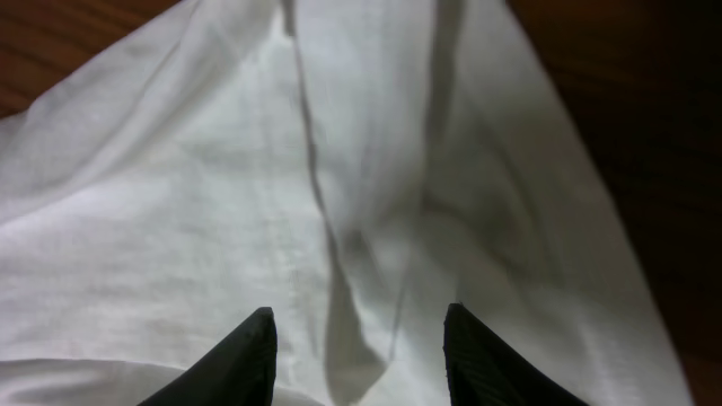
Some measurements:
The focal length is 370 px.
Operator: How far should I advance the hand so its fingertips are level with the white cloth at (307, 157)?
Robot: I'd say 45 millimeters.
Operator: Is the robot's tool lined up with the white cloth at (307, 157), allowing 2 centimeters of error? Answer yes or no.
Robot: No
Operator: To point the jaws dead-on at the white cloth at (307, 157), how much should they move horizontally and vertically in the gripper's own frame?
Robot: Move the gripper 17 millimeters left and 34 millimeters up.
